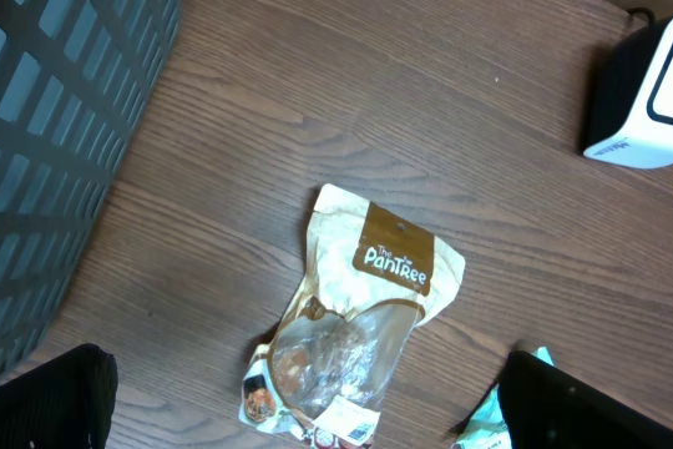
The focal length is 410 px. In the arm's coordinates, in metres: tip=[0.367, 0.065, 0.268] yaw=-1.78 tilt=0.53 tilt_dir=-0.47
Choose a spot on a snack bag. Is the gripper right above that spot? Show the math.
Snack bag: pixel (384, 270)
Where the gripper would land: (256, 278)
Gap right in the image ≈ 0.101 m
Gap up in the image ≈ 0.011 m
Image right, in the arm's axes = (cos(yaw), sin(yaw)) = (cos(-1.78), sin(-1.78)) = (-0.208, -0.978)
Image up, in the arm's axes = (-sin(yaw), cos(yaw)) = (0.978, -0.208)
Move = gap right × image right + gap up × image up = 0.101 × (-0.208, -0.978) + 0.011 × (0.978, -0.208) = (-0.010, -0.101) m
Target = tip + move = (0.367, 0.065) + (-0.010, -0.101) = (0.357, -0.036) m
Distance to move = √((-0.010)² + (-0.101)²) = 0.101 m
Lined up (within 0.02 m)? 0.101 ≥ 0.02, so no
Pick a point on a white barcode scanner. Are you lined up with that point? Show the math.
White barcode scanner: pixel (644, 120)
Where the gripper would land: (256, 278)
Gap right in the image ≈ 0.334 m
Gap up in the image ≈ 0.144 m
Image right, in the arm's axes = (cos(yaw), sin(yaw)) = (cos(-1.78), sin(-1.78)) = (-0.208, -0.978)
Image up, in the arm's axes = (-sin(yaw), cos(yaw)) = (0.978, -0.208)
Move = gap right × image right + gap up × image up = 0.334 × (-0.208, -0.978) + 0.144 × (0.978, -0.208) = (0.071, -0.357) m
Target = tip + move = (0.367, 0.065) + (0.071, -0.357) = (0.438, -0.292) m
Distance to move = √(0.071² + (-0.357)²) = 0.364 m
Lined up (within 0.02 m)? 0.364 ≥ 0.02, so no
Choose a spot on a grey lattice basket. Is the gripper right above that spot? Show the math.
Grey lattice basket: pixel (33, 70)
Where the gripper would land: (256, 278)
Gap right in the image ≈ -0.100 m
Gap up in the image ≈ 0.099 m
Image right, in the arm's axes = (cos(yaw), sin(yaw)) = (cos(-1.78), sin(-1.78)) = (-0.208, -0.978)
Image up, in the arm's axes = (-sin(yaw), cos(yaw)) = (0.978, -0.208)
Move = gap right × image right + gap up × image up = -0.100 × (-0.208, -0.978) + 0.099 × (0.978, -0.208) = (0.118, 0.077) m
Target = tip + move = (0.367, 0.065) + (0.118, 0.077) = (0.485, 0.142) m
Distance to move = √(0.118² + 0.077²) = 0.141 m
Lined up (within 0.02 m)? 0.141 ≥ 0.02, so no
